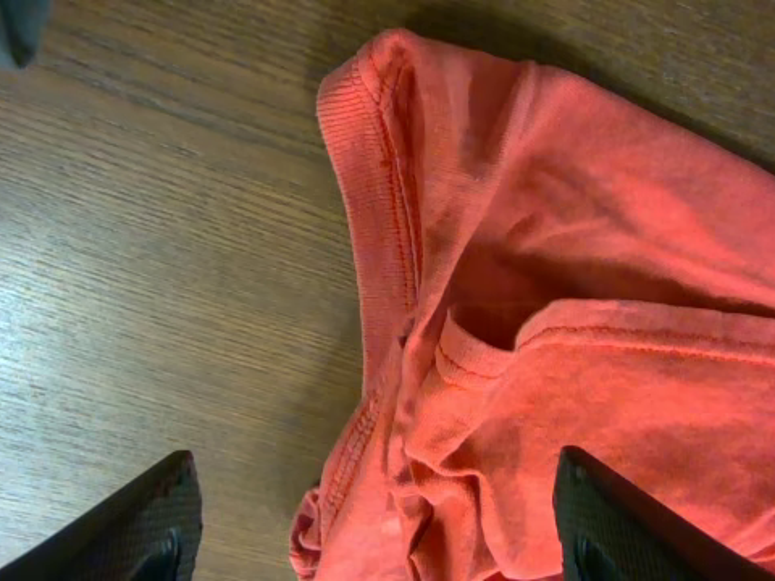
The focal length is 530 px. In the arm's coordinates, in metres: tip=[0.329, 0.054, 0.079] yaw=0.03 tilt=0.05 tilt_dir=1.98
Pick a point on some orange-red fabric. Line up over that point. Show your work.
Orange-red fabric: pixel (622, 296)
Going straight down, the gripper lands at: (383, 311)
Error right in the picture ≈ 0.072 m
Error up in the picture ≈ 0.006 m
Picture right, in the arm's axes = (cos(yaw), sin(yaw)) = (cos(0.03), sin(0.03)) = (1.000, 0.030)
Picture up, in the arm's axes = (-sin(yaw), cos(yaw)) = (-0.030, 1.000)
Move = error right × picture right + error up × picture up = 0.072 × (1.000, 0.030) + 0.006 × (-0.030, 1.000) = (0.072, 0.008) m
Goal = tip + move = (0.329, 0.054) + (0.072, 0.008) = (0.401, 0.062) m
Length of the move = √(0.072² + 0.008²) = 0.072 m
Already lined up (within 0.02 m)? 0.072 ≥ 0.02, so no
